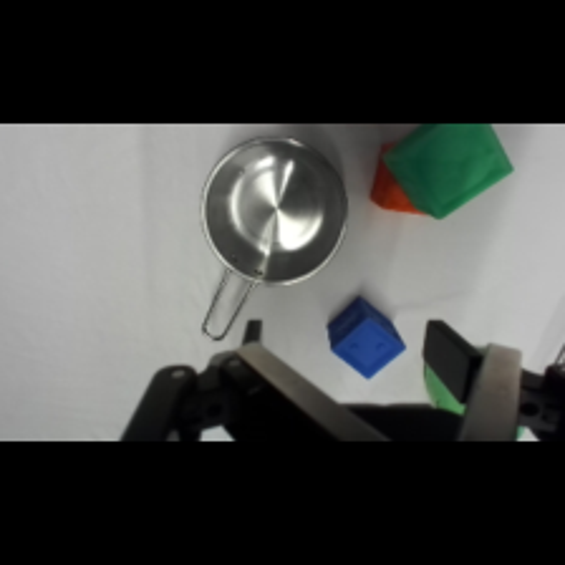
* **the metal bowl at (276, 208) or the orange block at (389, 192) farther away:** metal bowl
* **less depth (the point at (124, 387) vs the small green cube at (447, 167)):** small green cube at (447, 167)
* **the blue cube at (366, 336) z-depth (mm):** 313
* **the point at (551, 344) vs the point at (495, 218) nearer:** point at (495, 218)
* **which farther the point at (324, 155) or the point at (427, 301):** point at (427, 301)
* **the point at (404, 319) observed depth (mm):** 359
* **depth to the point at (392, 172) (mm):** 258
